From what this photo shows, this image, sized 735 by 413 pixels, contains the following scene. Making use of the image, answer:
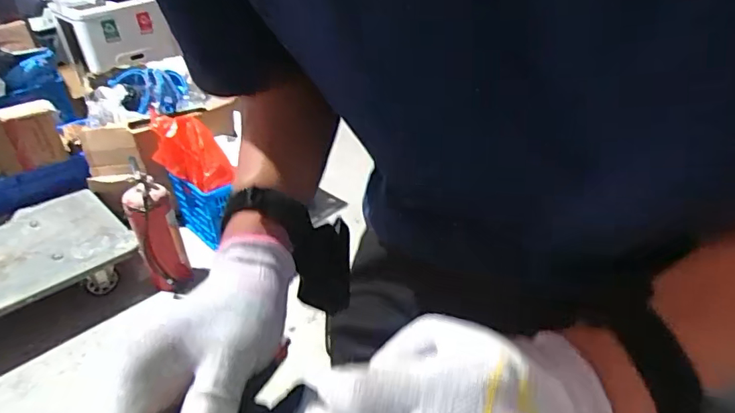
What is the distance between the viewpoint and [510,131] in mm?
334

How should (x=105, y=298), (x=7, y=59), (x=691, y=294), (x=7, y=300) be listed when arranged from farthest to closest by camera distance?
(x=7, y=59)
(x=105, y=298)
(x=7, y=300)
(x=691, y=294)

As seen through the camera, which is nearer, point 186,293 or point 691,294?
point 691,294

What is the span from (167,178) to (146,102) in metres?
0.472

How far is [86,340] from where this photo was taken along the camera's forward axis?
1.540 meters

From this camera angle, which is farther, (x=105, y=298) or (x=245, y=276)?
(x=105, y=298)

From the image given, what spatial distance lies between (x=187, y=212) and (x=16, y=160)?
2.046ft

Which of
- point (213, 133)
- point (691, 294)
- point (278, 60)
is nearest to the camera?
point (691, 294)

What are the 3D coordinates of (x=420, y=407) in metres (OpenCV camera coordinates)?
(0.019, 0.072, 0.184)

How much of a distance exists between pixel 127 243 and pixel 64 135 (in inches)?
27.58

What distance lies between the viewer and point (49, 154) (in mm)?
1929

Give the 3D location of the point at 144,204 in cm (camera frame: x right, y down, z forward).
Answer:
(-67.4, -0.5, 154.7)

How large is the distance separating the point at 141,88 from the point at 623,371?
7.619ft

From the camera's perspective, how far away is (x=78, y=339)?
1.523 meters

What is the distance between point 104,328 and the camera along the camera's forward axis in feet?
5.224

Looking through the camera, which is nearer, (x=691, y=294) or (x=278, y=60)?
(x=691, y=294)

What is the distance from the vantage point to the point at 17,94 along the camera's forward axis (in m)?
2.255

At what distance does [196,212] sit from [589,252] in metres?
1.743

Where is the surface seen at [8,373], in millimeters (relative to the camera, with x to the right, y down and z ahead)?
(-1010, 469, 1438)

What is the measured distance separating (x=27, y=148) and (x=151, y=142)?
0.440 m

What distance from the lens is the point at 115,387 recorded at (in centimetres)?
156.7

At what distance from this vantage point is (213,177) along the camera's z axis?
1.859 metres

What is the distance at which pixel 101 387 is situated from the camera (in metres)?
1.530
